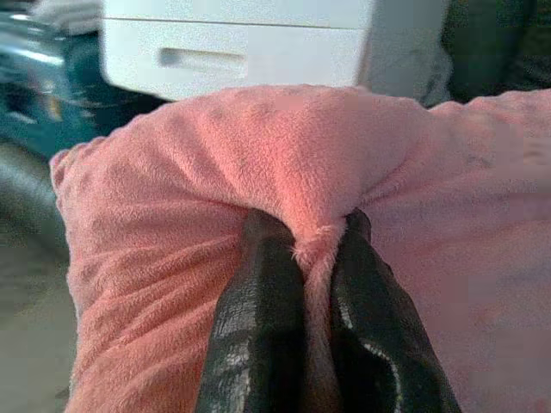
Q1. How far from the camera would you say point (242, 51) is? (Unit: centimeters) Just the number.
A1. 33.3

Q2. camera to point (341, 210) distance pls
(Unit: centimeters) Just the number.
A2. 7.9

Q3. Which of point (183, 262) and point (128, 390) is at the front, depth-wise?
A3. point (128, 390)

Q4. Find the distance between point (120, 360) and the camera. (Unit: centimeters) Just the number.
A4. 8.5

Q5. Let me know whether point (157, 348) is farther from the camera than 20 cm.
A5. No.

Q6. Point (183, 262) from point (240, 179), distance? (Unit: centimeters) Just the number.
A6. 3.1

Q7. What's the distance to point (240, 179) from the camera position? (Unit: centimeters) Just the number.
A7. 9.5

